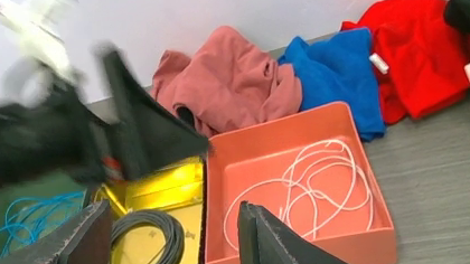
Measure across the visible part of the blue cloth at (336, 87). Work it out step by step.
Real span ≈ 9.2 cm
Edges: (302, 93), (376, 81)
Span in the image = √((376 − 302)² + (93 − 81)²) = 75 px
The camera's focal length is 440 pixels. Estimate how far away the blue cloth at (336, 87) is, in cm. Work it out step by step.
Distance from the camera = focal length × real span / span in the image = 440 × 9.2 / 75 = 54.0 cm
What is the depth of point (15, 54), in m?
0.825
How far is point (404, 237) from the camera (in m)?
0.448
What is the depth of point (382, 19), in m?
0.625
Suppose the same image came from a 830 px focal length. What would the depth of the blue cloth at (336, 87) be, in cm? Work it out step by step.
Distance from the camera = focal length × real span / span in the image = 830 × 9.2 / 75 = 101.8 cm
